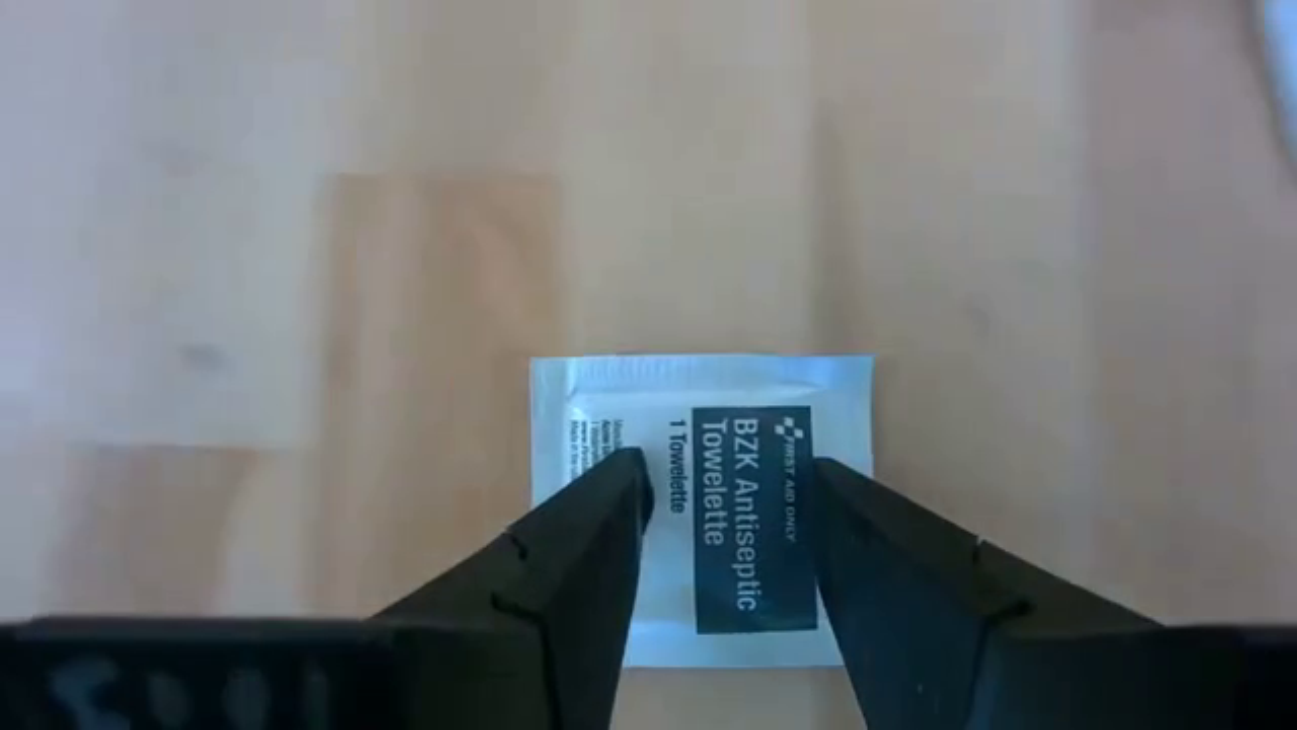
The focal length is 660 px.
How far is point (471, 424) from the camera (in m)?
0.10
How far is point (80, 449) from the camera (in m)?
0.10
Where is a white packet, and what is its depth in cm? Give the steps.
Position in the image: (726, 416)
Edges: (702, 355), (702, 666)
Span in pixels = 666 - 355 = 311 px
True span ≈ 4.7 cm
Depth = focal length · true span / span in pixels = 660 · 4.7 / 311 = 10.0 cm
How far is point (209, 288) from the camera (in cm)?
10.6
